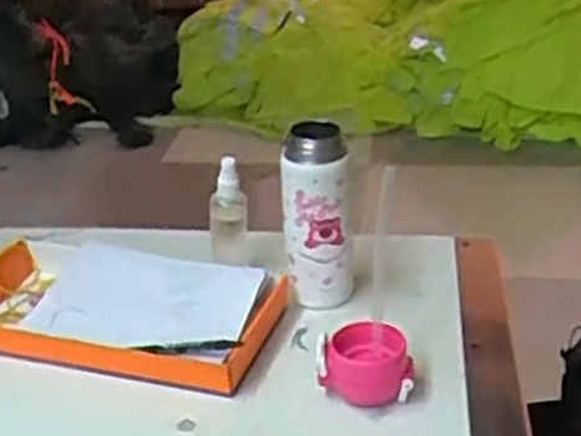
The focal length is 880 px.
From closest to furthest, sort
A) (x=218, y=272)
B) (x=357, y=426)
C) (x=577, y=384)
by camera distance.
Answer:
(x=357, y=426)
(x=218, y=272)
(x=577, y=384)

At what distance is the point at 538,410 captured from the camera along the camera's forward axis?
118.6cm

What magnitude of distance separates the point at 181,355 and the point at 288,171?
199 millimetres

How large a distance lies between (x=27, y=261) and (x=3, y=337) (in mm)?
136

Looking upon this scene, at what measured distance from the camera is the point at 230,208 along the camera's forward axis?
935 millimetres

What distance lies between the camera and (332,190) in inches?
33.51

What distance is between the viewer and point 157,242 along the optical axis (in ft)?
3.555

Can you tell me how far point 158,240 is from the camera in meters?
1.086

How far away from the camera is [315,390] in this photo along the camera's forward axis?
780 millimetres

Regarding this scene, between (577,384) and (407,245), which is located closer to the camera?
(407,245)

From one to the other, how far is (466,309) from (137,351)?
0.354 m

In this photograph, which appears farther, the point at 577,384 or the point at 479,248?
the point at 577,384

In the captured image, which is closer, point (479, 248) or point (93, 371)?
point (93, 371)

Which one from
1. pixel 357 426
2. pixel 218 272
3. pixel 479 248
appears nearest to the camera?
pixel 357 426

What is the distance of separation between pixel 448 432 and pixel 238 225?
0.331 meters

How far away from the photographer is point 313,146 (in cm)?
83.2

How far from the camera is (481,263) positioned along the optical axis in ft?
3.296

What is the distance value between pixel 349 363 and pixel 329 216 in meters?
0.170

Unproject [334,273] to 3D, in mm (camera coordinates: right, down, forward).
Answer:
(45, 56, 892)

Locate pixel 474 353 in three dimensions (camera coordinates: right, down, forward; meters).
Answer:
(0.180, 0.133, 0.860)

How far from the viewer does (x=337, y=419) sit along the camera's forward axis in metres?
0.746

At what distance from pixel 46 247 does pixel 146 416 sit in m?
0.320

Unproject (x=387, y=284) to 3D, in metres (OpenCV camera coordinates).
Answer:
(0.101, 0.069, 0.913)
